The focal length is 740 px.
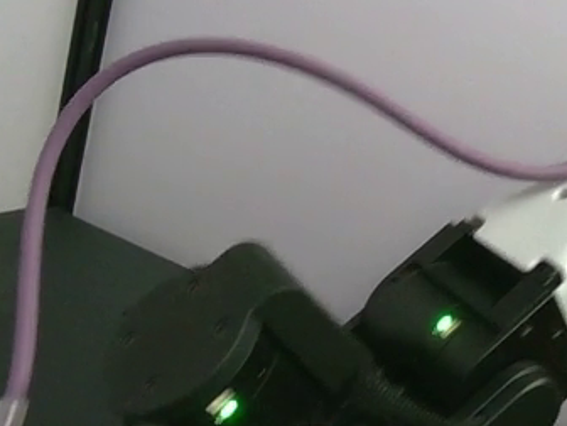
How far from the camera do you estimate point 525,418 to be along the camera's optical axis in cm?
25.2

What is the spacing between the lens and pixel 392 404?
239 mm

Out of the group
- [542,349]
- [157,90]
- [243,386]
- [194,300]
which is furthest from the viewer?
[157,90]

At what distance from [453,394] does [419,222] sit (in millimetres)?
570

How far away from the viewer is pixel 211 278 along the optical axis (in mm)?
241

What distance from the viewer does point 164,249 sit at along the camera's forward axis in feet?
3.180

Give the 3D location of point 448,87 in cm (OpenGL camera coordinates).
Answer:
(17.6, 13.4, -77.7)

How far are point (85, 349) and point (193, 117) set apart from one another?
349 millimetres

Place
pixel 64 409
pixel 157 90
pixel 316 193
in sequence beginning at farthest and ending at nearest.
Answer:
pixel 157 90
pixel 316 193
pixel 64 409

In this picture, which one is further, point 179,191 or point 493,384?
point 179,191

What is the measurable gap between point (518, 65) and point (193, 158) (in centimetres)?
40.8

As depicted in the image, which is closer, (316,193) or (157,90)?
(316,193)

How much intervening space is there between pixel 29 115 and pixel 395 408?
2.629 feet

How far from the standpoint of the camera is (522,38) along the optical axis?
28.98 inches

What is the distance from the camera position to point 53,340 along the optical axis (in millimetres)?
675

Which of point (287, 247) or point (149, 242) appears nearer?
point (287, 247)

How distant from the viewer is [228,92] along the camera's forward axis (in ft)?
2.944

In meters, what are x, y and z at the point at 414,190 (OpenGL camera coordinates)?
(0.146, 0.025, -0.807)

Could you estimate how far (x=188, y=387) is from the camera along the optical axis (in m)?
0.210

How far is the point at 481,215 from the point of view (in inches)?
11.75

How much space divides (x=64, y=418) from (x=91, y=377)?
0.065 meters

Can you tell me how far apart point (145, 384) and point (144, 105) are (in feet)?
2.514

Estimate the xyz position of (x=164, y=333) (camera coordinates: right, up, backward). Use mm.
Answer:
(-36, -38, -233)
